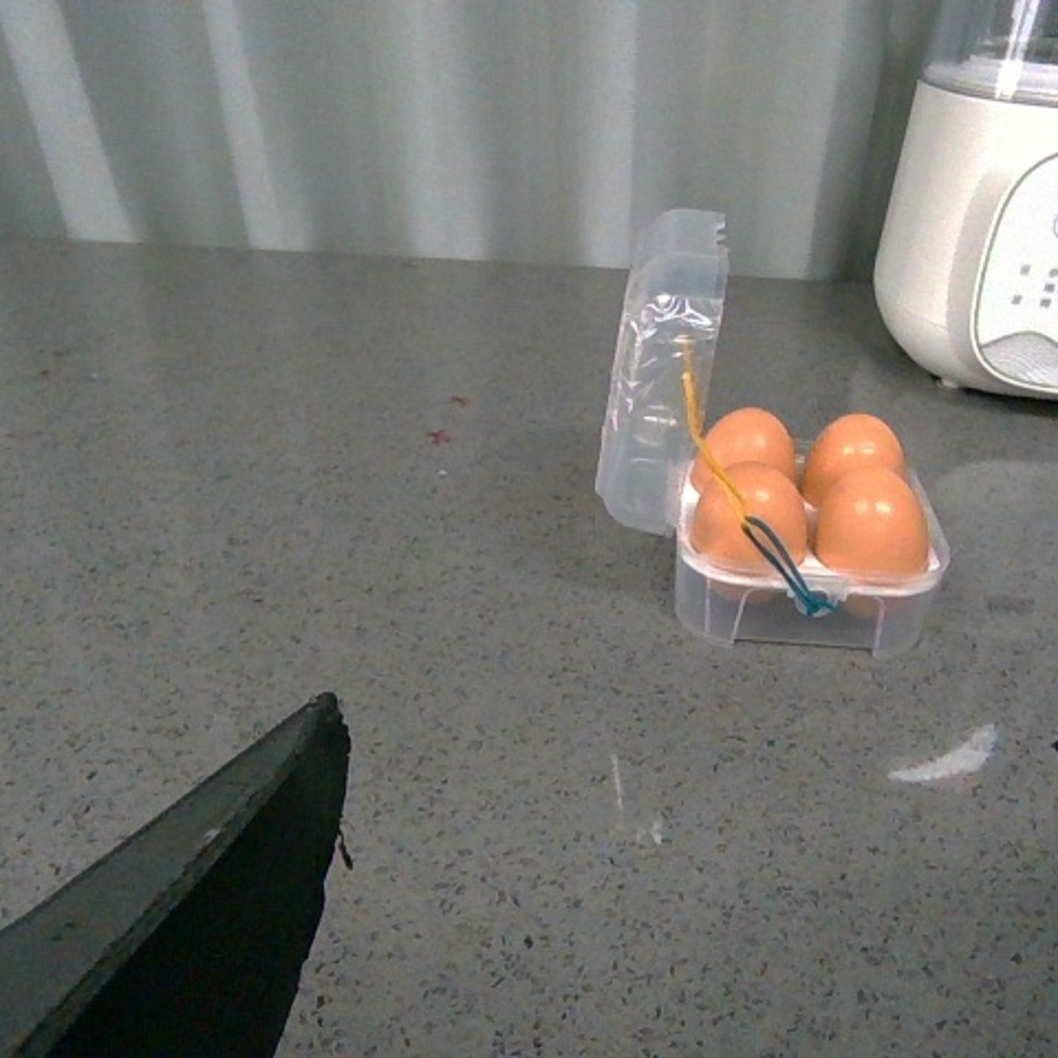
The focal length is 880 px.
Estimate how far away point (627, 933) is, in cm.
22.7
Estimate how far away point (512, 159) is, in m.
0.71
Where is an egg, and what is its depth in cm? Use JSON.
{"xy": [856, 441], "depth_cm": 34.7}
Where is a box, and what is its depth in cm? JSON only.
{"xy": [675, 298], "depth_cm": 26.9}
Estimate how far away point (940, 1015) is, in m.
0.21
